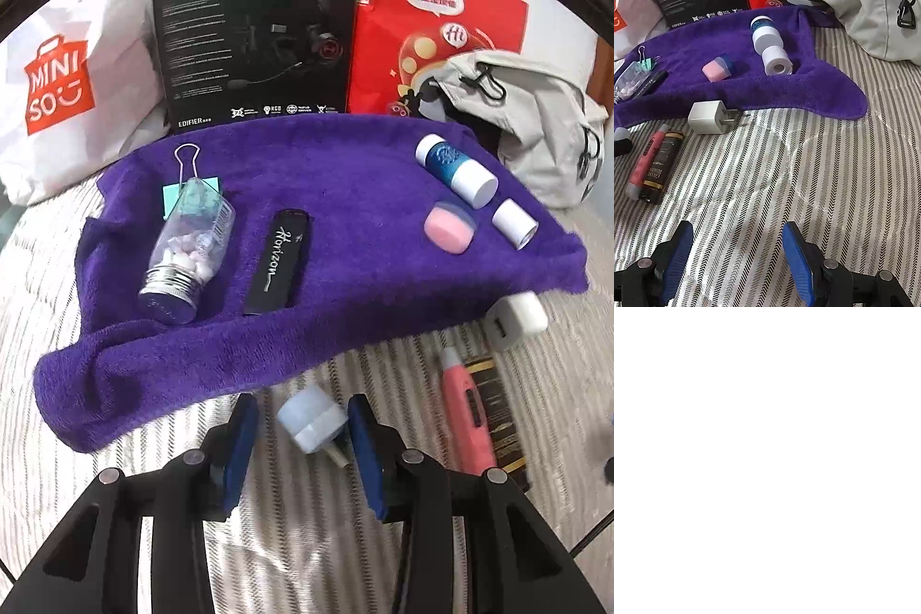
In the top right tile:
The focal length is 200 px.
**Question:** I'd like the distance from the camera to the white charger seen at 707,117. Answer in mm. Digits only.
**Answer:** 167

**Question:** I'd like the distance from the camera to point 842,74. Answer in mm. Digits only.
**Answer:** 158

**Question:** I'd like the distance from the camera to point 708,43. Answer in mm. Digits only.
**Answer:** 287

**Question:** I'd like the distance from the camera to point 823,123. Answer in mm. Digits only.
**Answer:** 173

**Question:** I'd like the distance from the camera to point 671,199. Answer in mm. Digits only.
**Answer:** 157

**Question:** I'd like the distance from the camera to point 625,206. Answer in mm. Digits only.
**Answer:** 159

